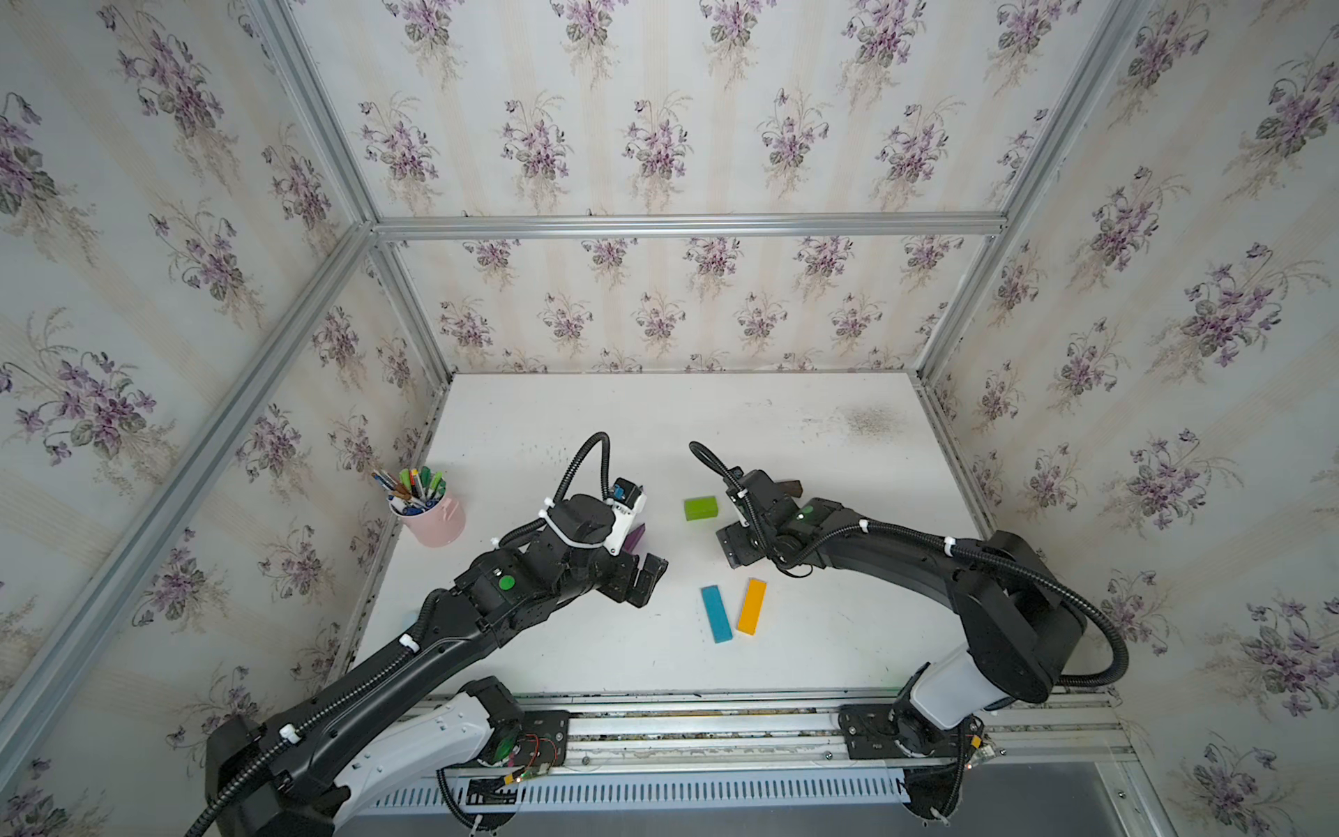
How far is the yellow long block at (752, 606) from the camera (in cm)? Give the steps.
Real span ≈ 9.4 cm
Edge pixels: (745, 634), (758, 579)
Span in the image = √((758 - 745)² + (634 - 579)²) = 57 px
Focal length ≈ 510 px
Distance = focal length · real span / span in the image = 510 · 9.4 / 57 = 84.1 cm
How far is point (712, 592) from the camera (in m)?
0.876
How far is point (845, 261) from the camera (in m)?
1.065
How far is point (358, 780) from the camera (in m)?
0.474
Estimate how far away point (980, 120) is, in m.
0.859
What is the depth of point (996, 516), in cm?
103.7
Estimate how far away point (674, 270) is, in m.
1.075
